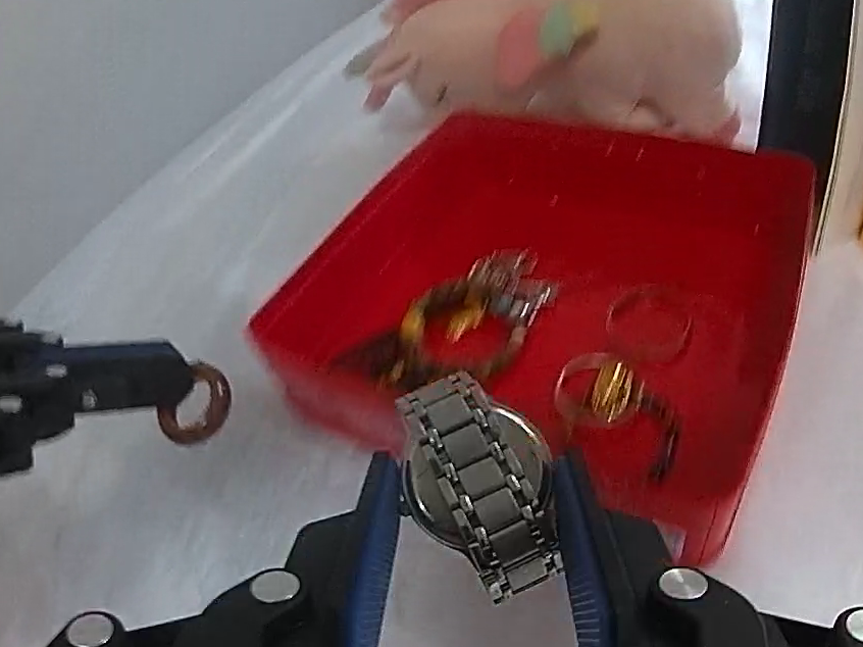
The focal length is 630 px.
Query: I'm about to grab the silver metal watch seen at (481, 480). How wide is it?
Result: The physical width of the silver metal watch seen at (481, 480) comes out to 3.0 centimeters.
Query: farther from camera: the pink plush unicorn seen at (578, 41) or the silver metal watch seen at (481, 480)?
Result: Of the pink plush unicorn seen at (578, 41) and the silver metal watch seen at (481, 480), the more remote from the camera is the pink plush unicorn.
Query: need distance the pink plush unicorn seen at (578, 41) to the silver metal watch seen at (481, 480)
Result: A straight line from the pink plush unicorn seen at (578, 41) to the silver metal watch seen at (481, 480) would be 37.8 centimeters long.
